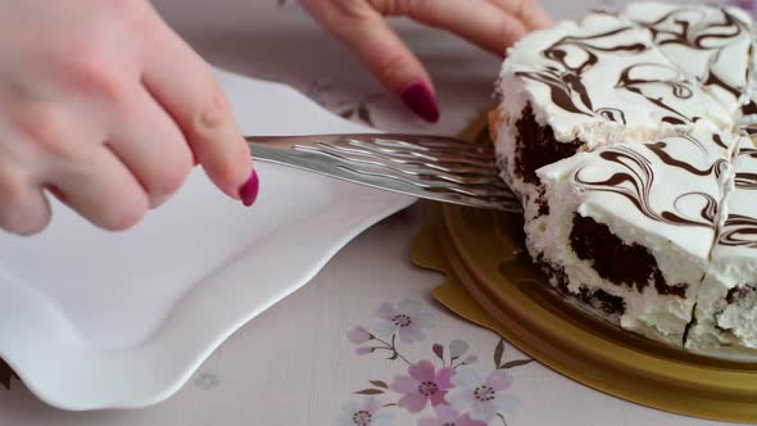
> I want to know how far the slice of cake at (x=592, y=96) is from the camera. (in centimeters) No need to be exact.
Approximately 58 cm.
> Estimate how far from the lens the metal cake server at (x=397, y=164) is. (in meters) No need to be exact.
Approximately 0.58 m.
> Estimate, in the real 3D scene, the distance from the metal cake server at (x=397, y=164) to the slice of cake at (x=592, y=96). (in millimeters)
Approximately 90 mm.
